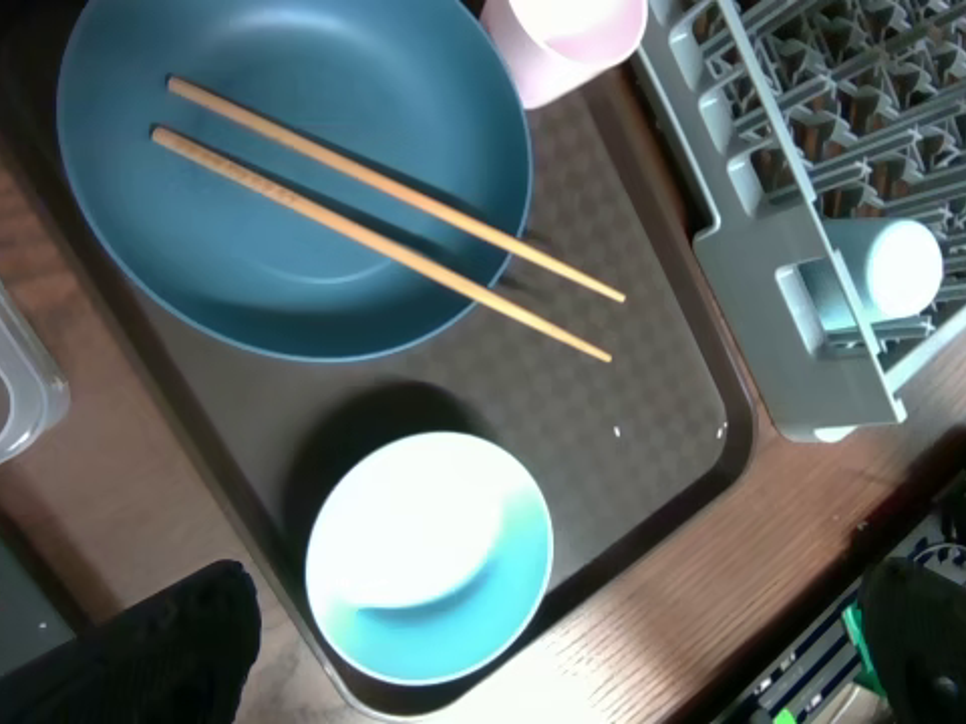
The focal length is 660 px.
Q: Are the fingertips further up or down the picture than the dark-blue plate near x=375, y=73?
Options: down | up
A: down
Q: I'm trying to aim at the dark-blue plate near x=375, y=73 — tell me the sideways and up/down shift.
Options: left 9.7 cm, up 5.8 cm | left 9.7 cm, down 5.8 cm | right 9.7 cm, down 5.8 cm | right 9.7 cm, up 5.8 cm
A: left 9.7 cm, up 5.8 cm
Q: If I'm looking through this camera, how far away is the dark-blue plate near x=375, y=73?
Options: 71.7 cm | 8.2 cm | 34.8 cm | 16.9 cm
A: 34.8 cm
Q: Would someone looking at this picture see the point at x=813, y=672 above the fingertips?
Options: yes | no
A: no
